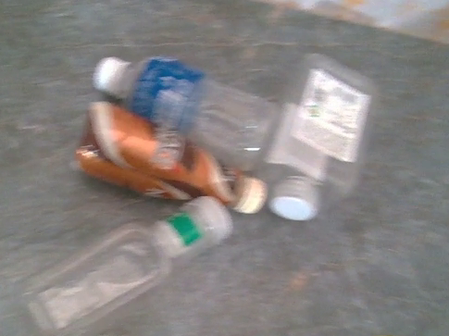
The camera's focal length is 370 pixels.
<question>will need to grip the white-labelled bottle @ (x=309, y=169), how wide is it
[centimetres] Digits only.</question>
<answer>8.6</answer>
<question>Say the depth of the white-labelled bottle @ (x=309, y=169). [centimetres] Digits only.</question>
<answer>31.8</answer>
